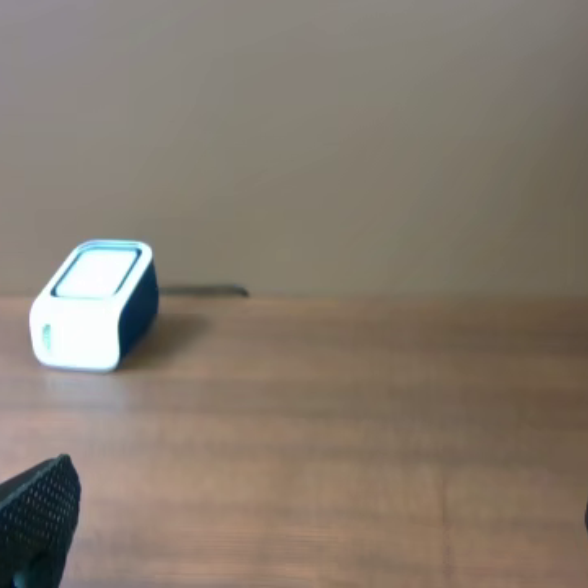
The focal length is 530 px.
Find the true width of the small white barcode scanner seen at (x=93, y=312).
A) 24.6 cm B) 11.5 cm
B
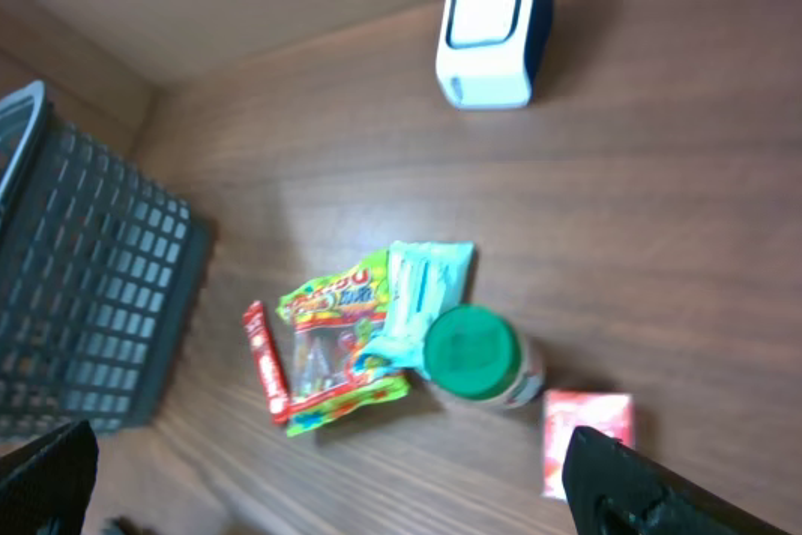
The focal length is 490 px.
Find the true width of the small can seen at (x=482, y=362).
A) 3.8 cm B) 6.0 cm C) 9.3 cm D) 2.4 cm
B
